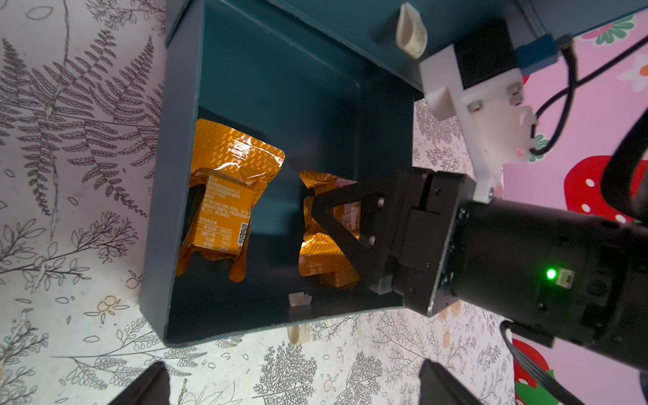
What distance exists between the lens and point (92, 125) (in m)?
0.143

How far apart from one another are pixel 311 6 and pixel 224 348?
0.635 ft

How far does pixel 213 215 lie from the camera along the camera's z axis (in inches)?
6.39

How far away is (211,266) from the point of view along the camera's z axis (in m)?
0.177

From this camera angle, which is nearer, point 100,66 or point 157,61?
point 100,66

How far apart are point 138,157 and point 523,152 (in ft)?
0.687

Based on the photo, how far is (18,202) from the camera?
0.121 m

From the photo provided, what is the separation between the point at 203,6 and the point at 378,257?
0.140 metres

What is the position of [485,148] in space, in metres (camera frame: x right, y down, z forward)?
(0.083, -0.026, 0.157)

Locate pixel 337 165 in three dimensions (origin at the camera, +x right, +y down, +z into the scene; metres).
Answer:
(0.011, -0.030, 0.262)

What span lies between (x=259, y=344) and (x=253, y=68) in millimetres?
186

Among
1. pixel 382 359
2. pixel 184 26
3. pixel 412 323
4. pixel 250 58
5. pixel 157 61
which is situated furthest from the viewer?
pixel 412 323

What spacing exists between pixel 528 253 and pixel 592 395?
0.649 m

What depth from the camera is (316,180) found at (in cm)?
22.6

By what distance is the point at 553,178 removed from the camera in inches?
24.34

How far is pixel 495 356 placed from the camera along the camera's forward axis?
0.490 metres

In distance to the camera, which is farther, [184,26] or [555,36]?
[555,36]

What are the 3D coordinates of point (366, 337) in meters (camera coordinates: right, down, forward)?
(0.040, 0.122, 0.278)

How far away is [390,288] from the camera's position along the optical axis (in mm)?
154

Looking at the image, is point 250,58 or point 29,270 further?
point 250,58

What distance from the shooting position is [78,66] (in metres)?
0.141

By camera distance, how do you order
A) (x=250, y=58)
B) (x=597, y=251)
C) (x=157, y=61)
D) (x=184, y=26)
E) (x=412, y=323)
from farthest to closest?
(x=412, y=323), (x=250, y=58), (x=157, y=61), (x=184, y=26), (x=597, y=251)

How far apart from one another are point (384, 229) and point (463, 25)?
0.361 feet
